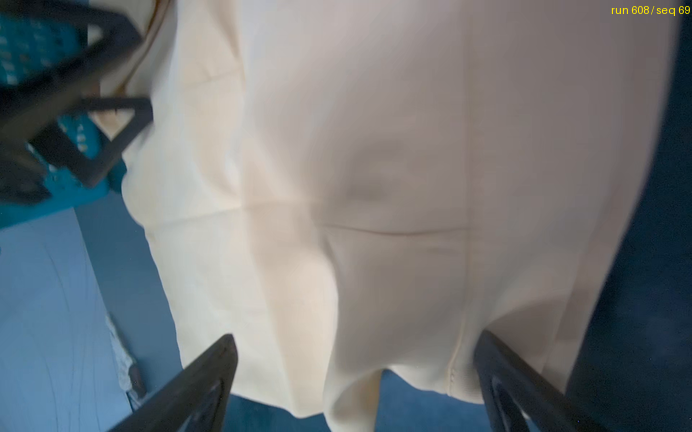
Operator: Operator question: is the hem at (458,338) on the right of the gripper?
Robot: Yes
